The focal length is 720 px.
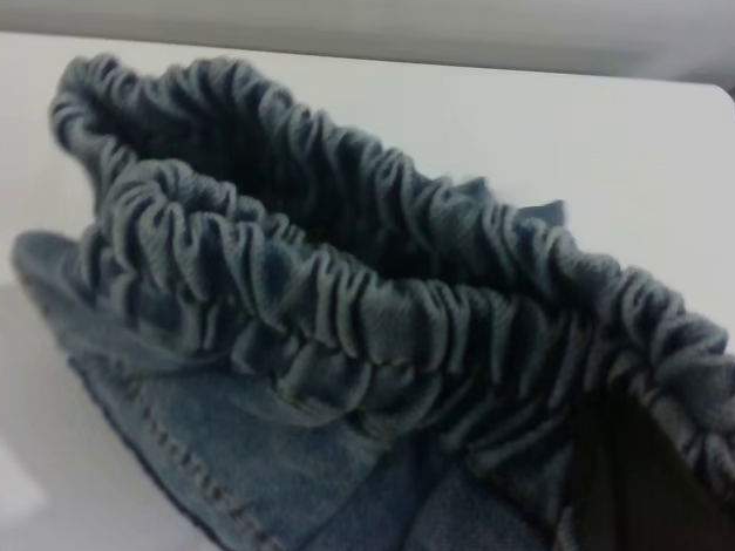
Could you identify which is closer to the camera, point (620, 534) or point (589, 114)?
point (620, 534)

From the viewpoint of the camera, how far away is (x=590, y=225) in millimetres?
543

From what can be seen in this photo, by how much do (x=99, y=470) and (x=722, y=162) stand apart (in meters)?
0.60

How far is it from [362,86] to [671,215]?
29.1cm

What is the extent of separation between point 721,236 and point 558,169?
180 mm

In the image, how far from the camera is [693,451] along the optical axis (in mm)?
104

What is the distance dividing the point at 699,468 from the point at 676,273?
51.2cm

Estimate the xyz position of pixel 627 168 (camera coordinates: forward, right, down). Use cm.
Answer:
(59.4, 21.4, -8.8)

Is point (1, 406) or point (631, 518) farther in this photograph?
point (1, 406)

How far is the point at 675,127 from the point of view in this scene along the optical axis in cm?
65.5

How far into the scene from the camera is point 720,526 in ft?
0.29

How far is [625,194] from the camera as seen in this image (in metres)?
0.58

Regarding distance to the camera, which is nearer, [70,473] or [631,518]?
[631,518]

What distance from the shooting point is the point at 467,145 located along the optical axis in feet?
1.68

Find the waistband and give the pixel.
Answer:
(379, 298)

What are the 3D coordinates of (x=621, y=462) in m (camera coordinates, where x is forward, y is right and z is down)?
(0.101, 0.036, 0.026)

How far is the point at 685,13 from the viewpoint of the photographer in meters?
0.65

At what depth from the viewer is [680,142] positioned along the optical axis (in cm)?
64.9
